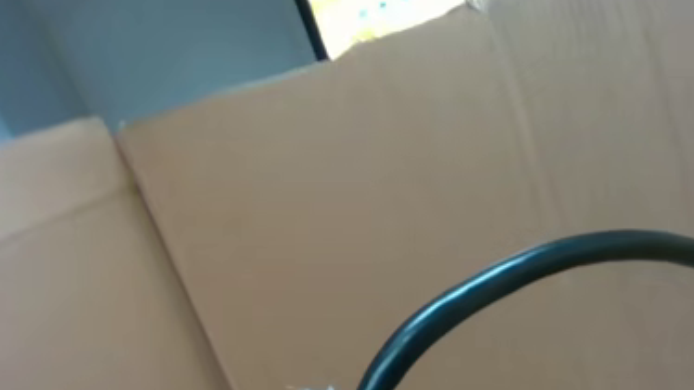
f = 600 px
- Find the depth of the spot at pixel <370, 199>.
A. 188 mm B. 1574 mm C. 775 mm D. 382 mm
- C
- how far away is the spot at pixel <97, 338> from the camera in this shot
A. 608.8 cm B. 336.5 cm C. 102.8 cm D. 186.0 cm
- C
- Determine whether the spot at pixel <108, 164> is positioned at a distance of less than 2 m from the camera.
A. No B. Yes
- B
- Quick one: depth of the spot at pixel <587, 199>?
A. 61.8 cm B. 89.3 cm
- A
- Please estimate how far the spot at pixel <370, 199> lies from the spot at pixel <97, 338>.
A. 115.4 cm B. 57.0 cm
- B
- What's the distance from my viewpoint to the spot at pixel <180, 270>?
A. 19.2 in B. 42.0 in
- B
